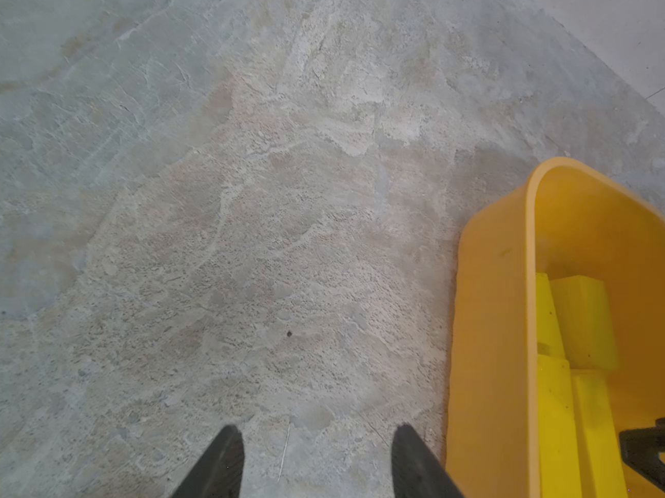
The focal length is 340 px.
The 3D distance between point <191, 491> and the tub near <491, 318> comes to 16.6 centimetres.
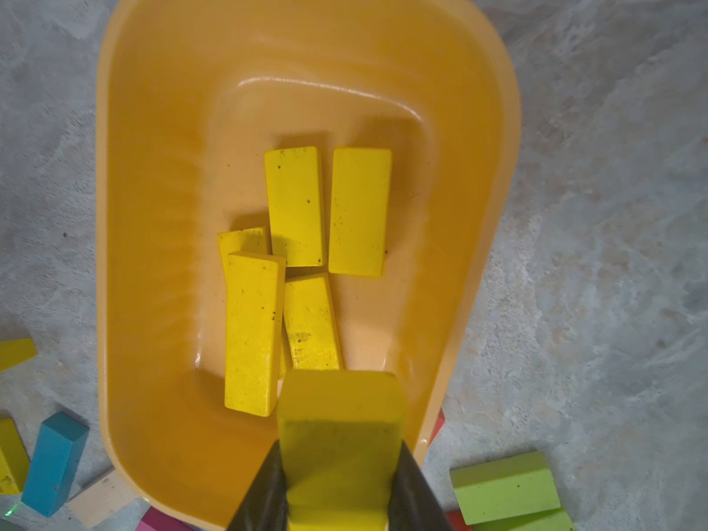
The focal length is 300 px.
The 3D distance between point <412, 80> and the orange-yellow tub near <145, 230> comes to 15.0 centimetres.
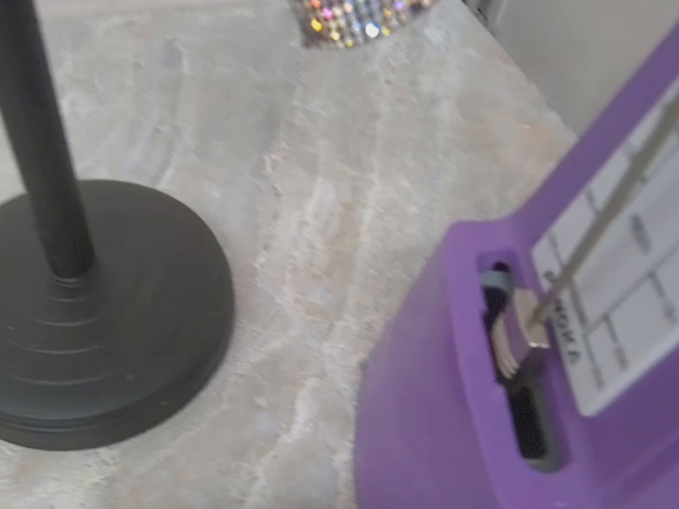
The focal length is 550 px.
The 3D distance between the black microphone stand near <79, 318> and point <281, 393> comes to 7.5 centimetres.
